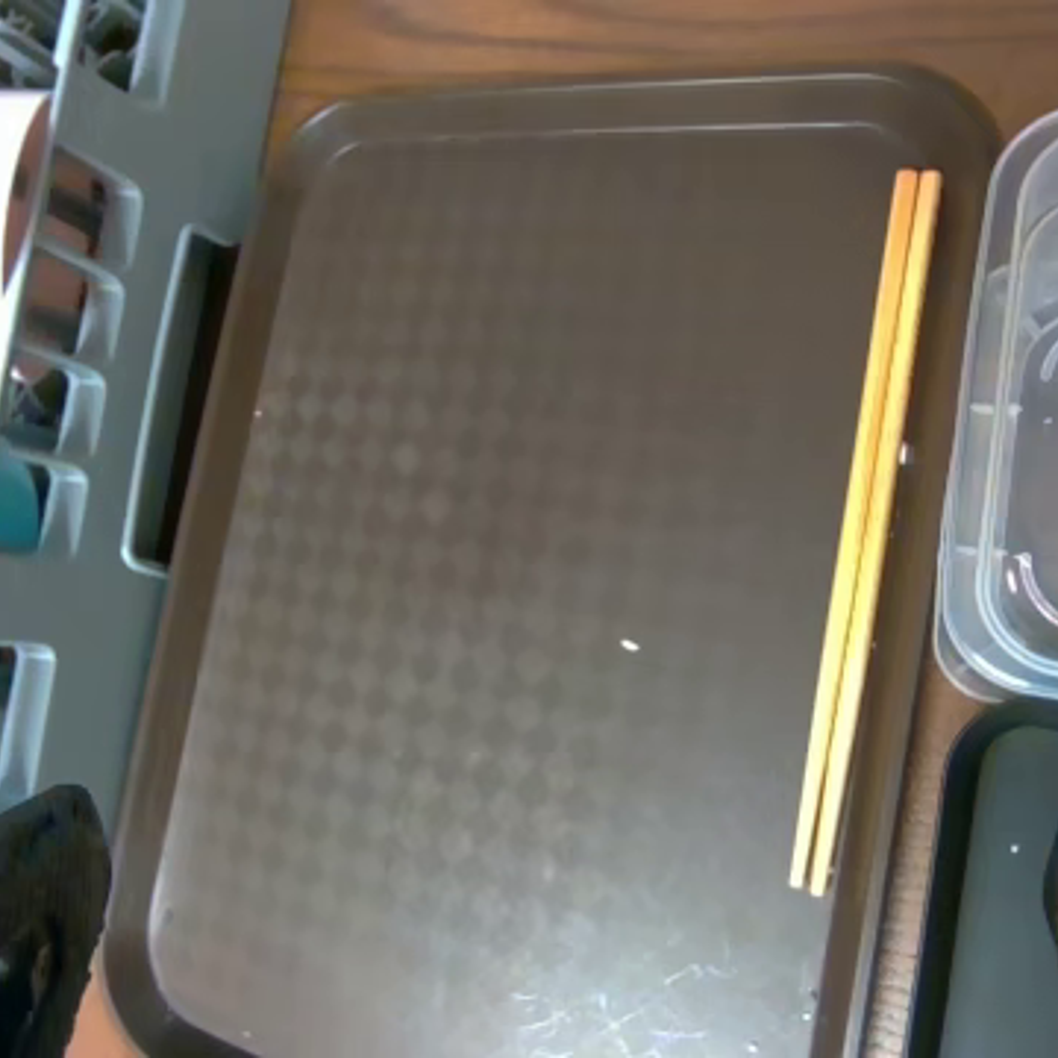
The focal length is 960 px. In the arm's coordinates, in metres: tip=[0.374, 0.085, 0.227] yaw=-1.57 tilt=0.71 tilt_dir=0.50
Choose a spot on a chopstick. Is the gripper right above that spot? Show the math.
Chopstick: pixel (897, 327)
Spot straight below the gripper: (841, 756)
Error right in the image ≈ 0.024 m
Error up in the image ≈ 0.139 m
Image right, in the arm's axes = (cos(yaw), sin(yaw)) = (cos(-1.57), sin(-1.57)) = (0.001, -1.000)
Image up, in the arm's axes = (-sin(yaw), cos(yaw)) = (1.000, 0.001)
Move = error right * image right + error up * image up = 0.024 * (0.001, -1.000) + 0.139 * (1.000, 0.001) = (0.139, -0.024) m
Goal = tip + move = (0.374, 0.085) + (0.139, -0.024) = (0.513, 0.061) m
Length of the move = sqrt(0.139^2 + (-0.024)^2) = 0.141 m
Lined up (within 0.02 m)? 0.141 >= 0.02, so no
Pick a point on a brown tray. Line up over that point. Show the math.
Brown tray: pixel (465, 777)
Spot straight below the gripper: (841, 756)
Error right in the image ≈ -0.135 m
Error up in the image ≈ -0.011 m
Image right, in the arm's axes = (cos(yaw), sin(yaw)) = (cos(-1.57), sin(-1.57)) = (0.001, -1.000)
Image up, in the arm's axes = (-sin(yaw), cos(yaw)) = (1.000, 0.001)
Move = error right * image right + error up * image up = -0.135 * (0.001, -1.000) + (-0.011) * (1.000, 0.001) = (-0.011, 0.135) m
Goal = tip + move = (0.374, 0.085) + (-0.011, 0.135) = (0.363, 0.220) m
Length of the move = sqrt((-0.011)^2 + 0.135^2) = 0.135 m
Lined up already (within 0.02 m)? 0.135 >= 0.02, so no
